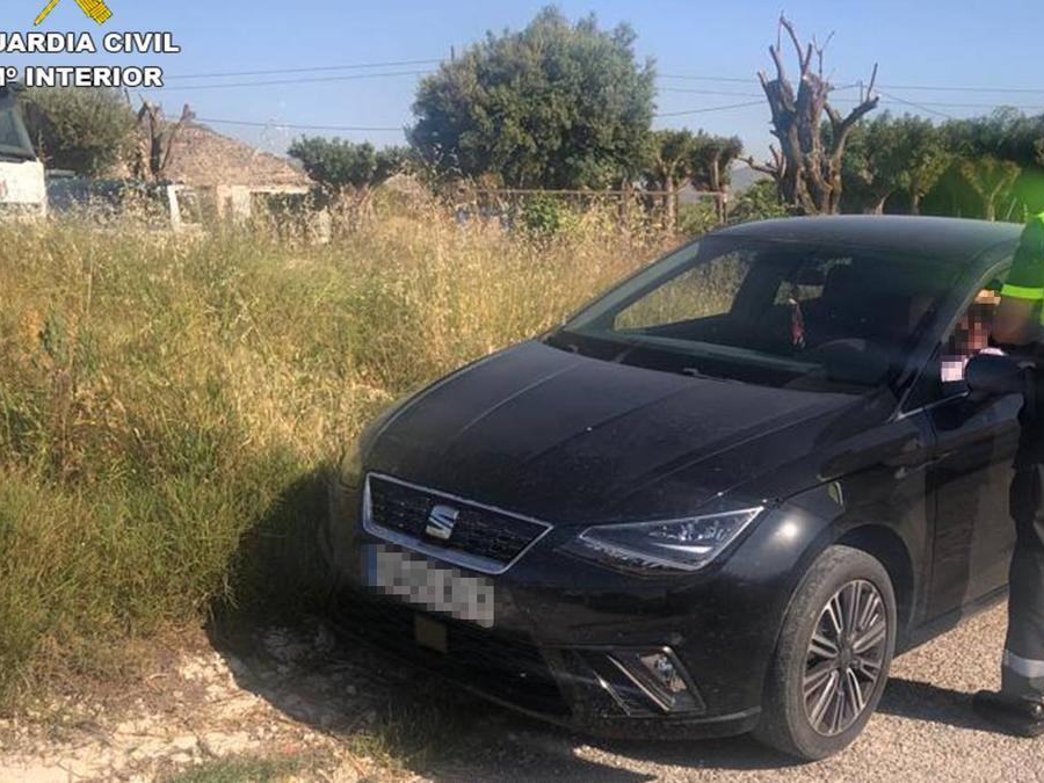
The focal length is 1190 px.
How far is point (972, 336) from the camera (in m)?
4.25
